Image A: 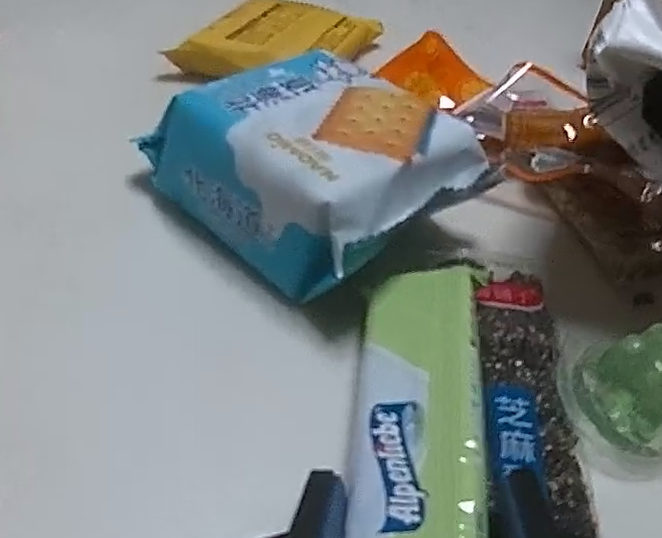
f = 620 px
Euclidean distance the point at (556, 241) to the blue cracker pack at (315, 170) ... 0.11 m
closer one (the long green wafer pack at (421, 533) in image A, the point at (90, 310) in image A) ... The long green wafer pack at (421, 533) in image A
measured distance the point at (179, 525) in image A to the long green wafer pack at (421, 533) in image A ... 0.05 m
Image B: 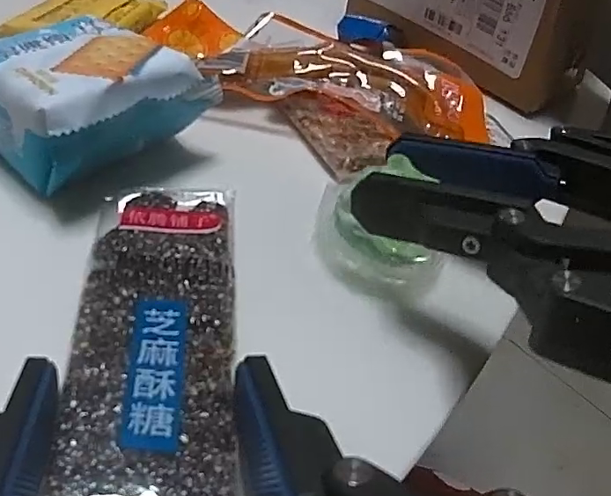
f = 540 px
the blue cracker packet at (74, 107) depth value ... 0.15 m
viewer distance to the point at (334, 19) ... 0.38 m
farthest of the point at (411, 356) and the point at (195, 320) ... The point at (411, 356)
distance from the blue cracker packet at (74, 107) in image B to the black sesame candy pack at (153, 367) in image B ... 0.09 m
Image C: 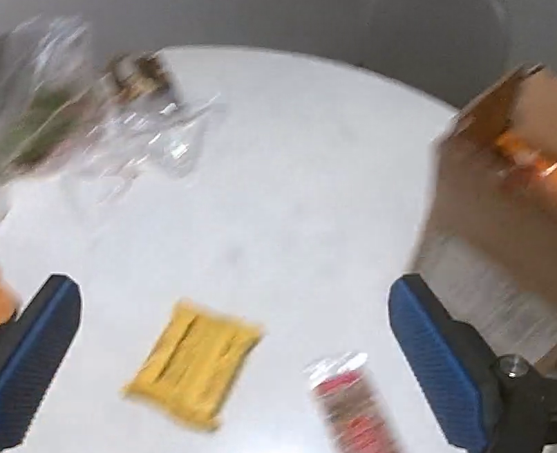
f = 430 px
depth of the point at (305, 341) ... 0.35 m
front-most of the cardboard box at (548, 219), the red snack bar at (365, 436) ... The cardboard box
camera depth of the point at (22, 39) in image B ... 0.18 m
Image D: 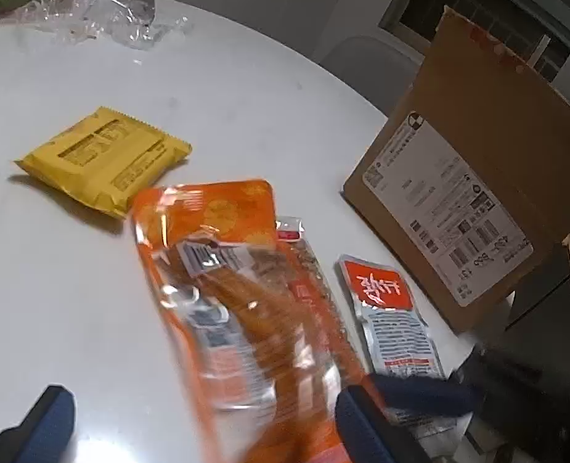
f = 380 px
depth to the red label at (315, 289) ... 0.21 m
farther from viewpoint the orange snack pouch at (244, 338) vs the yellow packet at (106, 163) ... The yellow packet
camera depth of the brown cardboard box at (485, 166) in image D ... 0.23 m
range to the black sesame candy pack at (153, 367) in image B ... 0.12 m
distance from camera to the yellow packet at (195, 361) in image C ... 0.32 m
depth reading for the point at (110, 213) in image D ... 0.18 m
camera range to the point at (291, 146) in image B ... 0.23 m
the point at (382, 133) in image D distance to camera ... 0.28 m
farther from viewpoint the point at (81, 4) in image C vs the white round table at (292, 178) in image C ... The point at (81, 4) in image C
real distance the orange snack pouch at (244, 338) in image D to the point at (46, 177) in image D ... 0.14 m
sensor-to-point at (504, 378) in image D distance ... 0.15 m
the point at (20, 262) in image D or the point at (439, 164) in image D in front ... The point at (20, 262) in image D
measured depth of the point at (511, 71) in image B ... 0.31 m
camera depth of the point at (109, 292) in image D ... 0.16 m
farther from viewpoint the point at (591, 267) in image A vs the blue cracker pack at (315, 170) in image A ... The point at (591, 267) in image A
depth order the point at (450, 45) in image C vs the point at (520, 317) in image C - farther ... The point at (450, 45) in image C
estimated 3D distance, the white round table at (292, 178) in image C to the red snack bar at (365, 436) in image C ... 0.30 m
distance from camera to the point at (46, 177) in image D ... 0.18 m
